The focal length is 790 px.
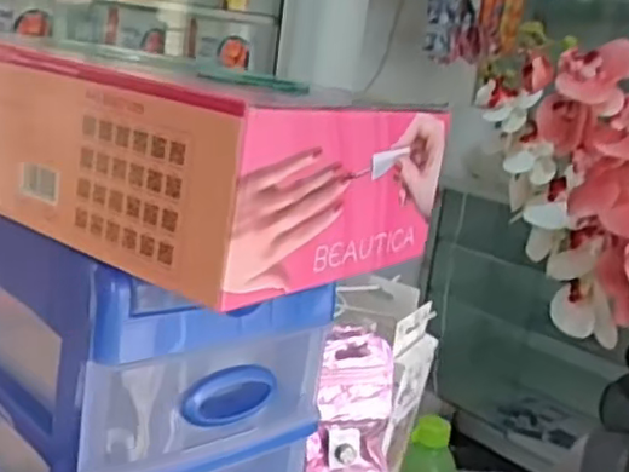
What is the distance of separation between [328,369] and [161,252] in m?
0.24

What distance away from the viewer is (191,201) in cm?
25.4

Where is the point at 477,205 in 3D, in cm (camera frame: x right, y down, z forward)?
(57.9, -11.1, 284.1)

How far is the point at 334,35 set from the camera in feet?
7.66

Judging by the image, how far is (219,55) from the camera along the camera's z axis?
6.915 ft

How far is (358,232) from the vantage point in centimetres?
31.1

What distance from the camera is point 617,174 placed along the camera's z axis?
85.9 centimetres

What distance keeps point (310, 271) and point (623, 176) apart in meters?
0.66

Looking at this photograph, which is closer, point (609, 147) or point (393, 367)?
point (393, 367)

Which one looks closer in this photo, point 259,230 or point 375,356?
point 259,230

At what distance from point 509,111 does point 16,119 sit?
2.655ft

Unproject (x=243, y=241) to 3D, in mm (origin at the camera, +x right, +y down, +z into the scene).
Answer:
(-23, 2, 251)

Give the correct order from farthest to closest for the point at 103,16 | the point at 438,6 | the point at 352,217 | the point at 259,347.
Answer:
the point at 438,6
the point at 103,16
the point at 259,347
the point at 352,217

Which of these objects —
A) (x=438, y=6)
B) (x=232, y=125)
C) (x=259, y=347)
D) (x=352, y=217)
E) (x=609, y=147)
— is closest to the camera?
(x=232, y=125)

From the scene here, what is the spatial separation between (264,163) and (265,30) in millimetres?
1949

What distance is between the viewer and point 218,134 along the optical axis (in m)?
0.24

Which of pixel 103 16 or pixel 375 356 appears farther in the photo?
pixel 103 16

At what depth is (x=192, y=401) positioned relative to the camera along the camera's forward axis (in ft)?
1.08

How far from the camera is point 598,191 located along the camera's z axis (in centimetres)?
86.4

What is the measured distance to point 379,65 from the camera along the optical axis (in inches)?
104.22

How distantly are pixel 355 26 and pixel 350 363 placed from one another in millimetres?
1985

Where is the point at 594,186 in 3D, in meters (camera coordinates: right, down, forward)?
(0.305, -0.054, 0.873)

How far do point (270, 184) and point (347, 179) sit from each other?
46mm
